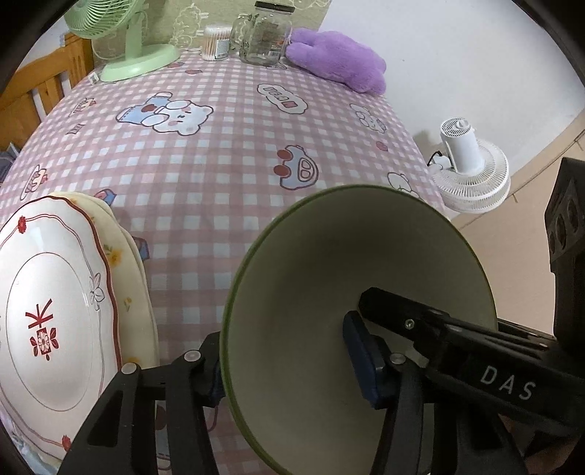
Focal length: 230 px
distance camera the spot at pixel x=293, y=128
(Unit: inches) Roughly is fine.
10 inches
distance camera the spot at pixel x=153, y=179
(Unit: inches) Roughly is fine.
7 inches
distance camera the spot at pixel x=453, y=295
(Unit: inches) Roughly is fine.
4 inches
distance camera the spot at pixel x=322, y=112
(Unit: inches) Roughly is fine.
11 inches
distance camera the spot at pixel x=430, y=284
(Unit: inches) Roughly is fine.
4 inches
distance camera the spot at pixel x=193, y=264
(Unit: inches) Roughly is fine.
6 inches
